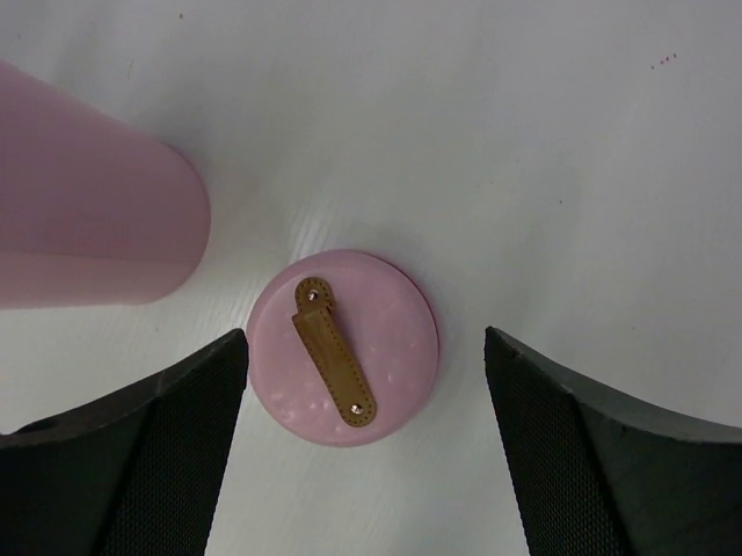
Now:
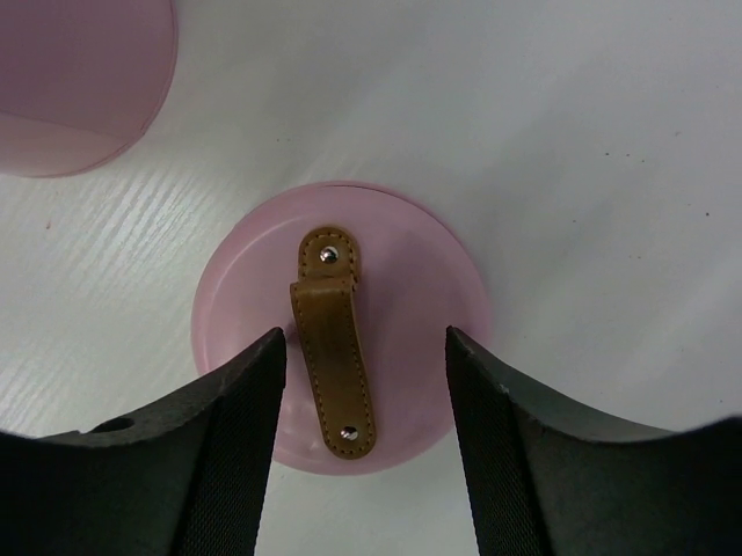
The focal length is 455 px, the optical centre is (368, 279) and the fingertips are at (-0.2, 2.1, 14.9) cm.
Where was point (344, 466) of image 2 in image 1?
[359, 433]
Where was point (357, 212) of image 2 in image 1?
[328, 265]
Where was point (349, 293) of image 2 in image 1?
[325, 310]
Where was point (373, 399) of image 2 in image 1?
[366, 382]
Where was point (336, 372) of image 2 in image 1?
[337, 370]
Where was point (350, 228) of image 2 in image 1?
[322, 275]
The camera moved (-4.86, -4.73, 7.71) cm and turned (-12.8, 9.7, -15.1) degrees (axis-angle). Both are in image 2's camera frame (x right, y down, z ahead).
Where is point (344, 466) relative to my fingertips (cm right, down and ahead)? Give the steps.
In image 1: (359, 433)
Lens distortion: small
With the camera's turn undone = (359, 433) rotated by (12.8, -9.7, 15.1) degrees = (258, 312)
Disparity in y = 312 − 466 = -154 px
Pixels from centre = 312 − 279 = 33 px
Depth = (focal length × move down − pixels from centre × move ahead) / disparity = (455 × (-4.73) − 33 × 7.71) / (-154) = (-2152.15 − 254.43) / (-154) = -2406.58 / (-154) = 15.6 cm
Right of the camera = (x − centre x) × depth / focal length = (344 − 368) × 15.6 / 455 = -0.8 cm
Down from the camera = (y − centre y) × depth / focal length = (466 − 279) × 15.6 / 455 = 6.4 cm
From the fingertips = (right, down, depth) − fingertips = (-0.8, 6.4, 15.6) − (-0.2, 2.1, 14.9) = (-0.6, 4.3, 0.7) cm
Would the fingertips close on that exact spot? no
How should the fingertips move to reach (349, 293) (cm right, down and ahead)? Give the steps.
In image 1: (325, 310)
Lens distortion: small
With the camera's turn undone = (325, 310) rotated by (12.8, -9.7, 15.1) degrees = (252, 185)
Disparity in y = 185 − 293 = -108 px
Pixels from centre = 185 − 279 = -94 px
Depth = (focal length × move down − pixels from centre × move ahead) / disparity = (455 × (-4.73) − (-94) × 7.71) / (-108) = (-2152.15 − (-724.74)) / (-108) = -1427.41 / (-108) = 13.2 cm
Right of the camera = (x − centre x) × depth / focal length = (349 − 368) × 13.2 / 455 = -0.6 cm
Down from the camera = (y − centre y) × depth / focal length = (293 − 279) × 13.2 / 455 = 0.4 cm
From the fingertips = (right, down, depth) − fingertips = (-0.6, 0.4, 13.2) − (-0.2, 2.1, 14.9) = (-0.4, -1.7, -1.7) cm
Would the fingertips close on that exact spot? no
